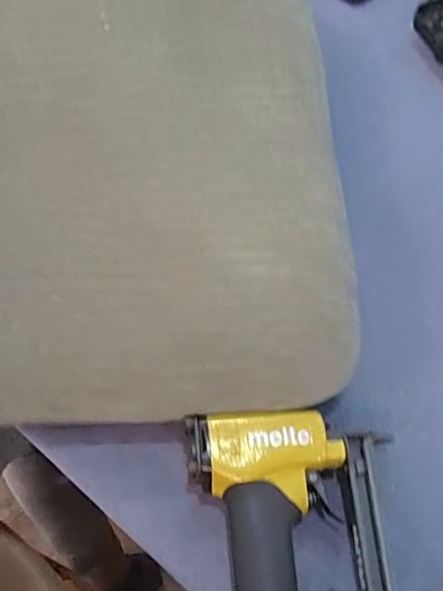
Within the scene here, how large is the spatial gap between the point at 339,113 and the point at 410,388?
0.856ft

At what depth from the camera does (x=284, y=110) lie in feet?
1.615

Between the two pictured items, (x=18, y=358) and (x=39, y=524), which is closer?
(x=18, y=358)

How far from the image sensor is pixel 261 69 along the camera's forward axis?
1.699 ft

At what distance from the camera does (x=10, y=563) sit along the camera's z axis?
0.519m

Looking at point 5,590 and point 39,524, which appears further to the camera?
point 39,524

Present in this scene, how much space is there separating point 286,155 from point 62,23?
0.223 m

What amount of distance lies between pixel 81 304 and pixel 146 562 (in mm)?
763

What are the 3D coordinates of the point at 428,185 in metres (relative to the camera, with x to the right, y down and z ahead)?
(0.182, -0.088, 0.548)

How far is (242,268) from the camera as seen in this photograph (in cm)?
39.6

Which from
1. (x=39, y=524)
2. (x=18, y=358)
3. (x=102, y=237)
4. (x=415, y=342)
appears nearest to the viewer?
(x=18, y=358)

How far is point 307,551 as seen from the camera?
364 millimetres

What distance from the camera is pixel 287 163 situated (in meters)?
0.460

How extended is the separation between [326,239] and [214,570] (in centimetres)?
24.4

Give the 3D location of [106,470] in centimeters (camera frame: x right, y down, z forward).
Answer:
(-8.3, 12.5, 39.3)

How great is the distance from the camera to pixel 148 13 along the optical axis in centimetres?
54.5

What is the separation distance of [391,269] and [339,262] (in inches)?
3.59

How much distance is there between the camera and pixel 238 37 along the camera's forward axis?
54.2 cm

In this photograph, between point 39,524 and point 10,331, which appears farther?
point 39,524

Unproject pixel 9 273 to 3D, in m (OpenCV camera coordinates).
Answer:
(-0.138, -0.011, 0.389)

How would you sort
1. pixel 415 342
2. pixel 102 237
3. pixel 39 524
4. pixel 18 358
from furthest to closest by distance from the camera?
pixel 39 524, pixel 415 342, pixel 102 237, pixel 18 358

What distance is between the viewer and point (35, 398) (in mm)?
365

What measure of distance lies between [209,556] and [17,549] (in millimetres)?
267
